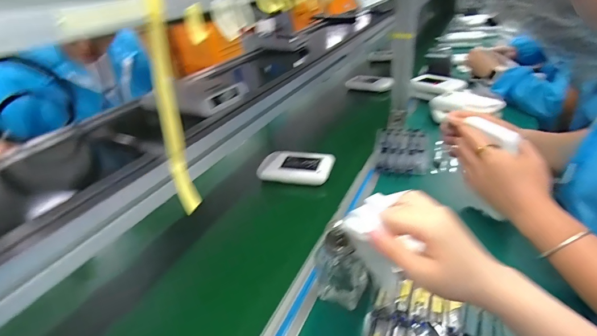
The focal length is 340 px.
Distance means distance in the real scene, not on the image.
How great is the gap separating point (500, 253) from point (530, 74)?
51.2 centimetres

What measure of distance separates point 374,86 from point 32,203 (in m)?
0.90

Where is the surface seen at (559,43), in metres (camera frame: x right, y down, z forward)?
(0.476, -0.226, 0.612)

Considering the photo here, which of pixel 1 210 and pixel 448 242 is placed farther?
pixel 1 210

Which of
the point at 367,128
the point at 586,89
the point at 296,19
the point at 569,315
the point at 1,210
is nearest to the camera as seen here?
the point at 569,315

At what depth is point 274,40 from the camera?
0.89m

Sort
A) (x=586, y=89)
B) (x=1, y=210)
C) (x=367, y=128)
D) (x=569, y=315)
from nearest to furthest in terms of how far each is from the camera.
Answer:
(x=569, y=315)
(x=1, y=210)
(x=586, y=89)
(x=367, y=128)

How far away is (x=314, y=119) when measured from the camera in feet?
3.92

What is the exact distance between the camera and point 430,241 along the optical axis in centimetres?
27.5

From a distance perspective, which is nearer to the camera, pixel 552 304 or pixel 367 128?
pixel 552 304

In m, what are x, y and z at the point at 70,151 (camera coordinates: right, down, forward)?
(-0.345, -0.025, 0.508)

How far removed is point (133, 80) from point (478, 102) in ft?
3.02

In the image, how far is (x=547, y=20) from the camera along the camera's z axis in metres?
0.60

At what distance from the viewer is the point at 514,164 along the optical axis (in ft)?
1.44

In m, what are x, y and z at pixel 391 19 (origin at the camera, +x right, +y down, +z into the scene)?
(0.212, -0.337, 0.765)

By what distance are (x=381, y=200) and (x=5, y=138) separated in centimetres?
52.8

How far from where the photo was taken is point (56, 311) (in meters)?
0.56

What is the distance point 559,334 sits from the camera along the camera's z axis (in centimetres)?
26.2

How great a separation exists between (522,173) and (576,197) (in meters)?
0.07

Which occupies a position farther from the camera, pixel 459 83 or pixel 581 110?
pixel 459 83

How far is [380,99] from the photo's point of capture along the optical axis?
3.558ft

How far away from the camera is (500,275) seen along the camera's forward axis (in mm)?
285
